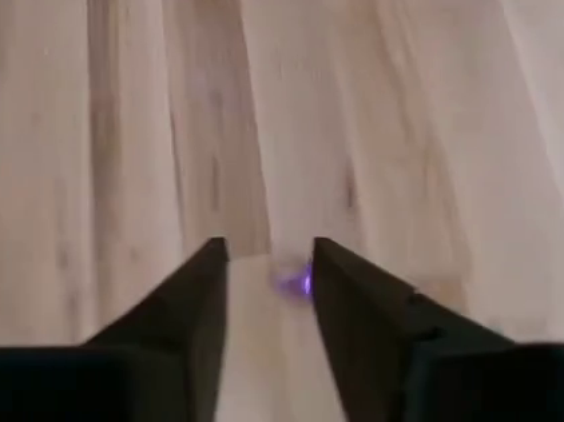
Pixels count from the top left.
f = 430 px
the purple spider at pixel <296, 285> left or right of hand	right
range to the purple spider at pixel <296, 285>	7.8 inches
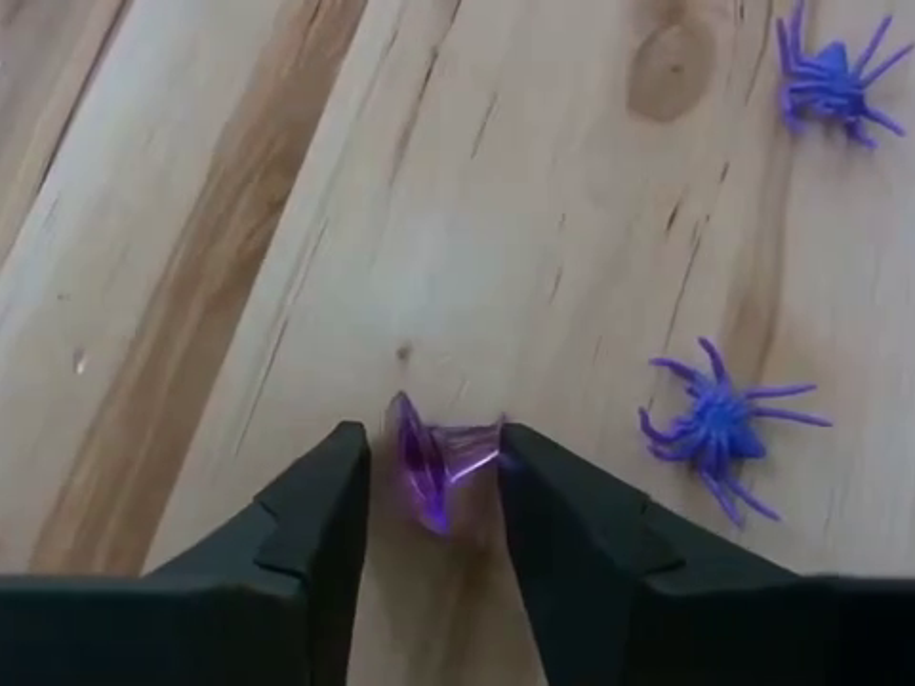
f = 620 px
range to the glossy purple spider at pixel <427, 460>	4.3 inches
